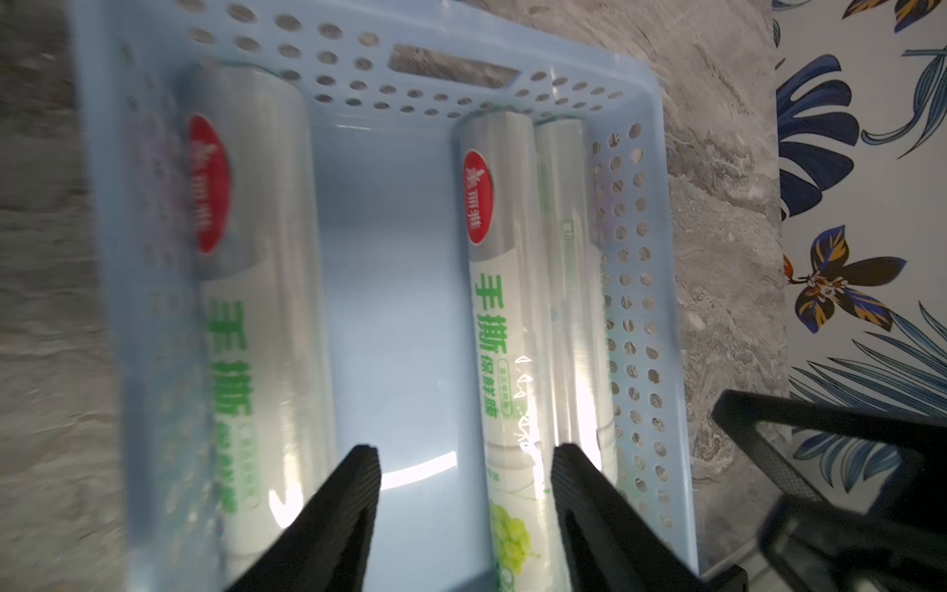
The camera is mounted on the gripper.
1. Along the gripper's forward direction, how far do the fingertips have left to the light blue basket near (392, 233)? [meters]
0.122
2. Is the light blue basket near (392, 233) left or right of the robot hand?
left
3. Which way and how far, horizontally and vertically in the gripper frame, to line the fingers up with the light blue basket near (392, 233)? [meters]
left by 0.043; up by 0.024
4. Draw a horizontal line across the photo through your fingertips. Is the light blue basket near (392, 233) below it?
no
